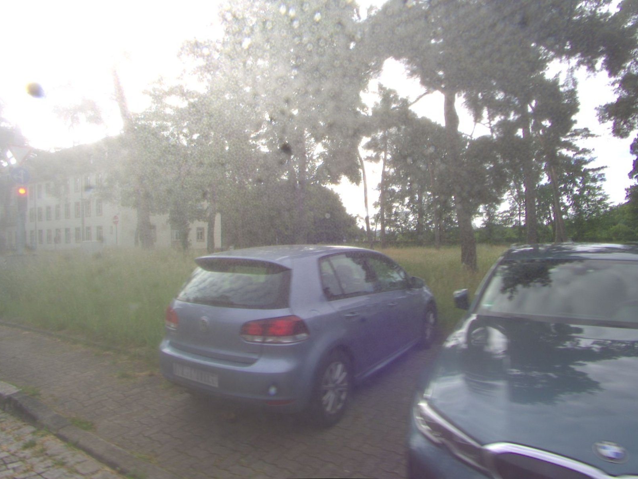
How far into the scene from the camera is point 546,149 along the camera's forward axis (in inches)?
395

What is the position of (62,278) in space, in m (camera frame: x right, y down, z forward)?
(-4.88, 0.71, 7.59)

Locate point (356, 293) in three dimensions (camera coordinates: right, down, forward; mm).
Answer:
(378, 526, 3931)

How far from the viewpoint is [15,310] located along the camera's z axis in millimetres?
7620

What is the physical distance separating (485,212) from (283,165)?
45.4ft

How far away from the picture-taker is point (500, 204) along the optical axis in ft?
31.7

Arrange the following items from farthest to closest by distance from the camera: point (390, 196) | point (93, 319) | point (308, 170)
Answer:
point (390, 196) → point (308, 170) → point (93, 319)

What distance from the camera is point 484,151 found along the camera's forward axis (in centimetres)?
750

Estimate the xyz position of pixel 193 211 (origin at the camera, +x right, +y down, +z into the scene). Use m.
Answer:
(-8.66, -1.85, 27.43)

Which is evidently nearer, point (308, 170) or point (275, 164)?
point (275, 164)

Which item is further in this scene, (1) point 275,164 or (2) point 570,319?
(1) point 275,164

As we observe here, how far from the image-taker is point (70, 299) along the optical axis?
22.4 ft

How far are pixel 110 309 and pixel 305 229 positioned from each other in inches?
652

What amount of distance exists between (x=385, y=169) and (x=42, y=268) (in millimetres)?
44783

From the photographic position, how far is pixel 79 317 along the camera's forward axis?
6.39 meters

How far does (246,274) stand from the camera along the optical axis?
3.35m

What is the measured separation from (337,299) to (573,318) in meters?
2.66

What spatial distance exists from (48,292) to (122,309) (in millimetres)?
2552

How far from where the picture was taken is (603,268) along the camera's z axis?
2.94m

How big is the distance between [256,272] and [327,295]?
656mm

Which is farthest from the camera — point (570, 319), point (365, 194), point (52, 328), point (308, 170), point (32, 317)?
point (365, 194)

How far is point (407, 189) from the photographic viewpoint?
51.6 m

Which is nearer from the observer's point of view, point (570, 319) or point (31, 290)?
point (570, 319)
